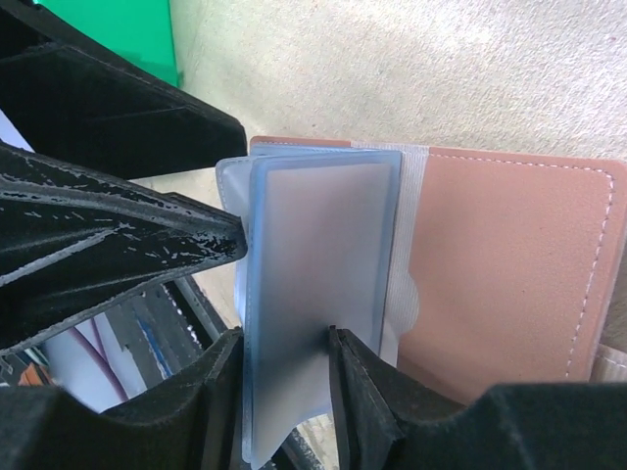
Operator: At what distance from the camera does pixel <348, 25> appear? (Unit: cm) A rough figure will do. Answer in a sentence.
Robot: Seen from the camera, pixel <348, 25> lies at a depth of 17cm.
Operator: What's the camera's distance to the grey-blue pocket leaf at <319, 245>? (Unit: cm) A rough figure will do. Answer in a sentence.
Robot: The distance between the lens and the grey-blue pocket leaf at <319, 245> is 13cm.
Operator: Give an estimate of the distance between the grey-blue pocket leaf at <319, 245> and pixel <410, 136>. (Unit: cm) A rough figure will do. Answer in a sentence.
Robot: The estimated distance from pixel <410, 136> to the grey-blue pocket leaf at <319, 245> is 6cm.
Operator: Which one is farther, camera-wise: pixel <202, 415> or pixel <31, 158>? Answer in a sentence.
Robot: Out of pixel <202, 415> and pixel <31, 158>, the one further from the camera is pixel <31, 158>.
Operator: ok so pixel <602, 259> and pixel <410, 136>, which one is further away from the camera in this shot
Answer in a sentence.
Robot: Of pixel <602, 259> and pixel <410, 136>, the camera is farther from pixel <410, 136>.
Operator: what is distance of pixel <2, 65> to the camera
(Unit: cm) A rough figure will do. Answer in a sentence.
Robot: The z-distance from the camera to pixel <2, 65> is 12cm.
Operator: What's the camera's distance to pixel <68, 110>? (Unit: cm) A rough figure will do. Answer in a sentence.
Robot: Pixel <68, 110> lies at roughly 14cm from the camera.
